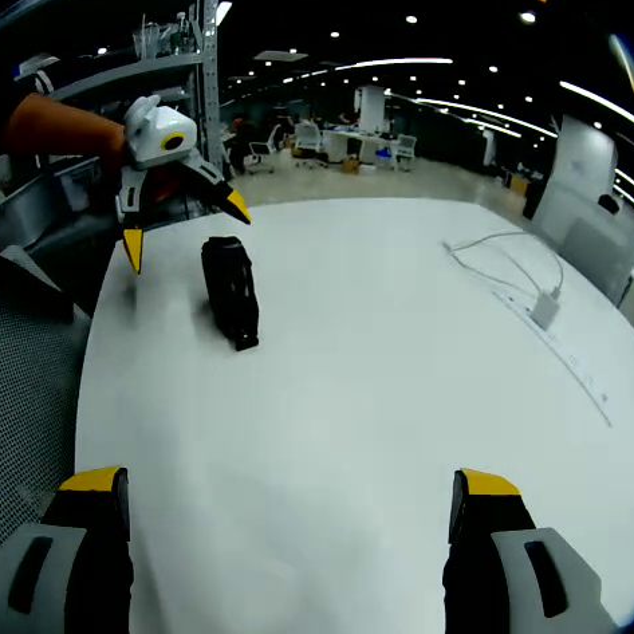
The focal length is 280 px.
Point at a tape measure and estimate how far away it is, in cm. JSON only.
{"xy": [229, 290], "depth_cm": 26.4}
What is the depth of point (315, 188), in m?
3.006
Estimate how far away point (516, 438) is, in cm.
18.2
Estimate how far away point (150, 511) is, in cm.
15.4
